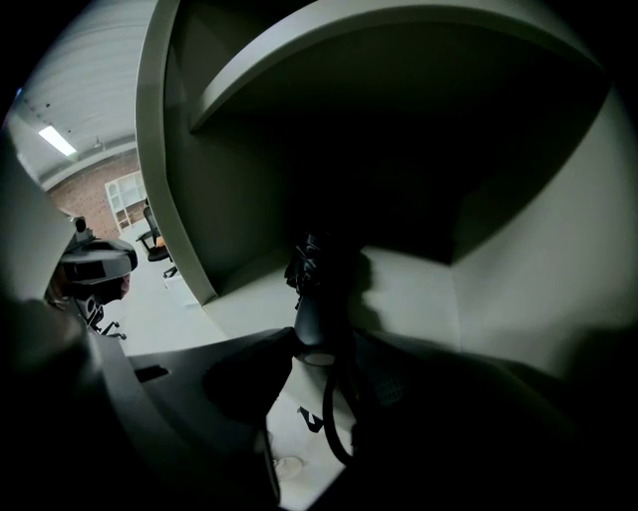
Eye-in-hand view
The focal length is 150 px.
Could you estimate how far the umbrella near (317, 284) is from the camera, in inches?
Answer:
4.5 inches.
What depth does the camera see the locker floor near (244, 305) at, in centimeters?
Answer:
15.2 centimeters.
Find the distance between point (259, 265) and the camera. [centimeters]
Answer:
21.8 centimeters.
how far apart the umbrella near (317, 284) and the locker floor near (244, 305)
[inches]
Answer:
3.8 inches.
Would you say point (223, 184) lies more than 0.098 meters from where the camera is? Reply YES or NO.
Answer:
YES.
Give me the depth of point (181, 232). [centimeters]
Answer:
11.4 centimeters.
